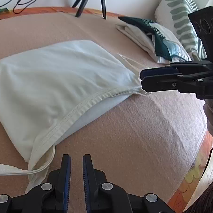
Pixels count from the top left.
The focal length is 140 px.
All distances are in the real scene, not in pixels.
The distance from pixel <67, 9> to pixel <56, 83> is 421 millimeters.
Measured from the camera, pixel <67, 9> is 419 millimeters away.
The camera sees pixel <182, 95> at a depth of 334 millimeters.
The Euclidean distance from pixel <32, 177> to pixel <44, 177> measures 11 millimeters.
